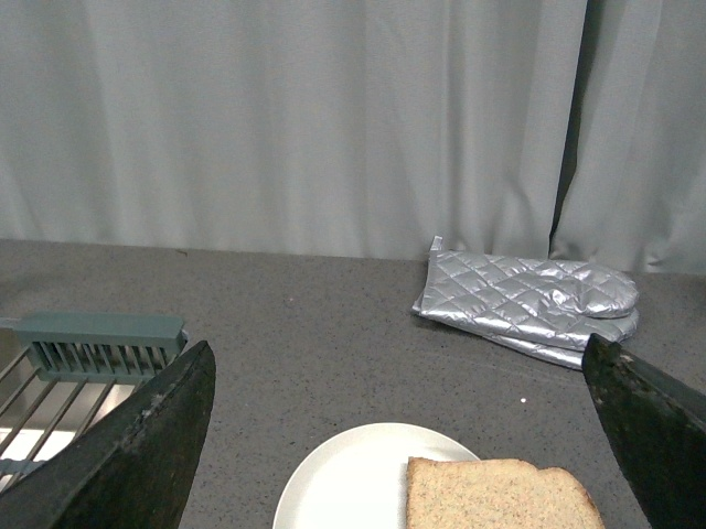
Camera-to-spot at pixel 570,133 range (inches)? No need to be exact.
About 22 inches.
Which sits closer to the camera, the spot at pixel 536,440 or the spot at pixel 40,159, in this frame?
Pretty sure it's the spot at pixel 536,440.
Tell me: the spot at pixel 255,256 or the spot at pixel 151,346, which is nearer the camera?
The spot at pixel 151,346 is nearer the lens.
Is the spot at pixel 275,120 at a shallower depth than the spot at pixel 81,243? Return a boolean.
True
What's the as-the-crow-flies distance from the spot at pixel 536,440 to the spot at pixel 570,133 (inches)? No need to be exact.
Approximately 15 inches.
